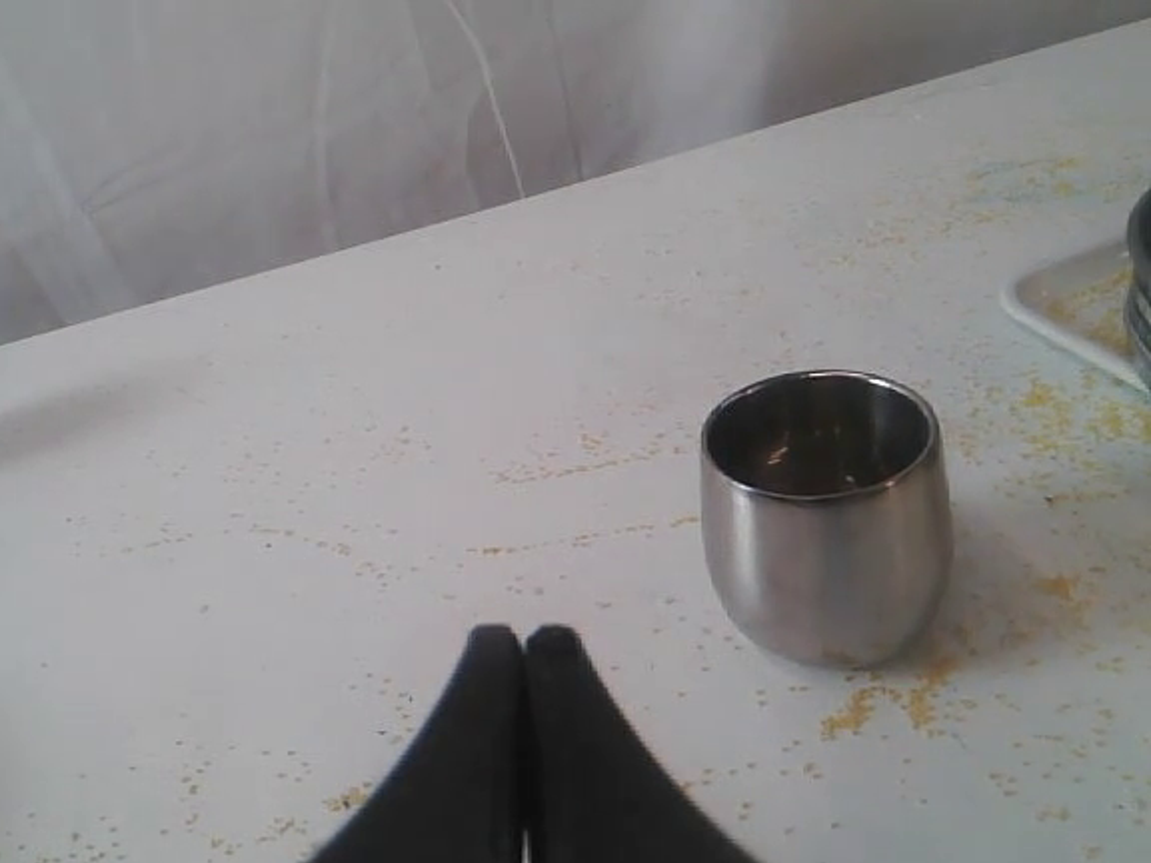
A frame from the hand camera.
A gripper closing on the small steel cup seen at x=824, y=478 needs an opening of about 71 millimetres.
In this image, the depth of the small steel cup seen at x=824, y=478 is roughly 326 millimetres.
